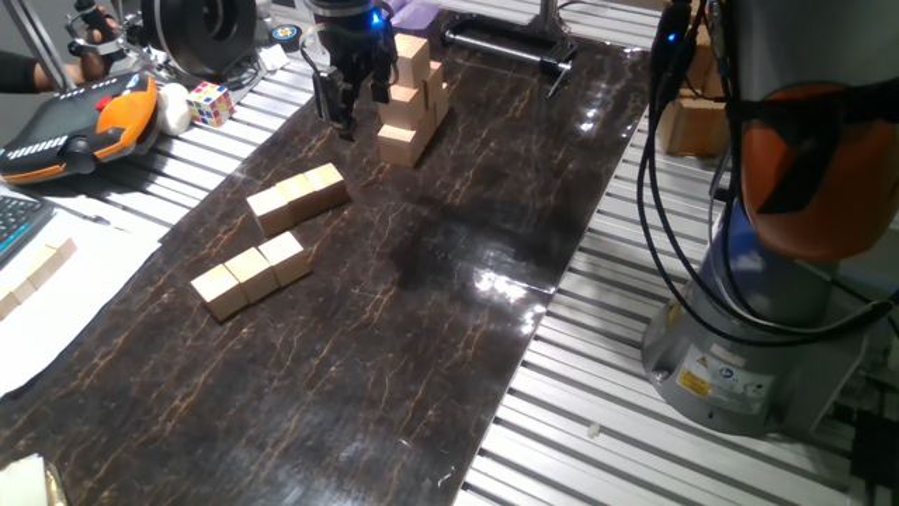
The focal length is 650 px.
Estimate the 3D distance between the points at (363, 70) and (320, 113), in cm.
7.0
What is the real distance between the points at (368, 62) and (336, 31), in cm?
7.7
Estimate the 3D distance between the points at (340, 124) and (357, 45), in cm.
10.1
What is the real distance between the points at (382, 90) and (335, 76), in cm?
13.1
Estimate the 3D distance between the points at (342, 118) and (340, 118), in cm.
0.3
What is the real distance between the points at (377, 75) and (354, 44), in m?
0.12
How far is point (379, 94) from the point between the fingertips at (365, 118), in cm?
4.3
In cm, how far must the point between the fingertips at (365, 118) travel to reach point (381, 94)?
4.3
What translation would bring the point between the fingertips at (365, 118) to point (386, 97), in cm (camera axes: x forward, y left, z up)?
1.7, -2.5, 3.1
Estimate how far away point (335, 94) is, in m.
0.73
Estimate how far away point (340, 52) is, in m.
0.72
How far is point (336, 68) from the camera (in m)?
0.73
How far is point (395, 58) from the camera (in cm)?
82.6
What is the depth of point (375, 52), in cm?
76.6
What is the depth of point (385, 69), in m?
0.81
